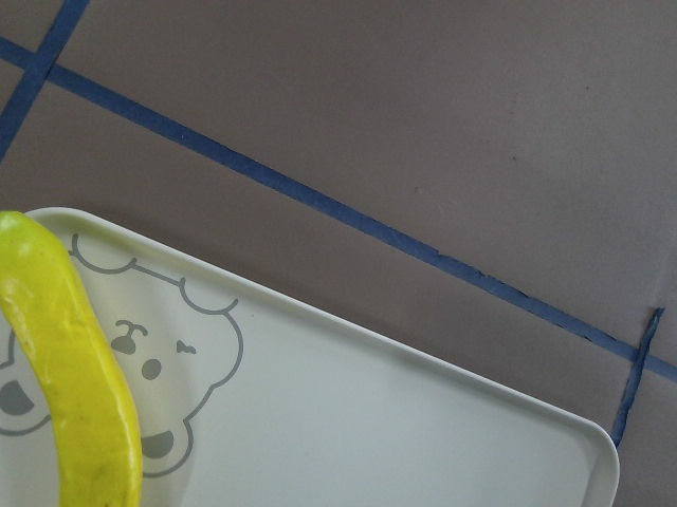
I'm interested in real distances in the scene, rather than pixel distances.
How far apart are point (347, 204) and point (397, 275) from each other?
0.167 feet

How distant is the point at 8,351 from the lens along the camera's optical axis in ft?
0.768

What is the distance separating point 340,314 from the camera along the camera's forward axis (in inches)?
10.99

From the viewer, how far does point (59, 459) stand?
0.213 metres

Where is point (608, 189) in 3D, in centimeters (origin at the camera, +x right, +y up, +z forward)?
(18.4, 4.6, 33.5)

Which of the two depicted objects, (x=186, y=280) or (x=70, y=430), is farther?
(x=186, y=280)

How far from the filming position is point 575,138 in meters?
0.329

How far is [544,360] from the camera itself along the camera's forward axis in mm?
315

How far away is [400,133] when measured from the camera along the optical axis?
295 mm

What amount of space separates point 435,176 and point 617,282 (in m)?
0.150

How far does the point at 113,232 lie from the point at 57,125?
0.061m

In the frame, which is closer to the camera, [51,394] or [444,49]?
[51,394]

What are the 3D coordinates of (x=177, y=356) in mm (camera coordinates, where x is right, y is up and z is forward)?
(-83, -52, 253)

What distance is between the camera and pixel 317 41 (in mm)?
283

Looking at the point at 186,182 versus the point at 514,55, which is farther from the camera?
the point at 514,55

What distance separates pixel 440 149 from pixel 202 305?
0.168 meters

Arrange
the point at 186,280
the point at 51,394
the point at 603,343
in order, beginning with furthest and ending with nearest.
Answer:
the point at 603,343, the point at 186,280, the point at 51,394

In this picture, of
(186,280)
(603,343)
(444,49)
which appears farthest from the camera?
(603,343)

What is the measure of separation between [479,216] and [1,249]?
0.251 metres

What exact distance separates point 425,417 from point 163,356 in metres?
0.152

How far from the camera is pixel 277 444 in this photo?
265mm

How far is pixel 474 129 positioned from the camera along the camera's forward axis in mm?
308

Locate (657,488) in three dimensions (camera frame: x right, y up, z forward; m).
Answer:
(0.219, -0.160, 0.336)
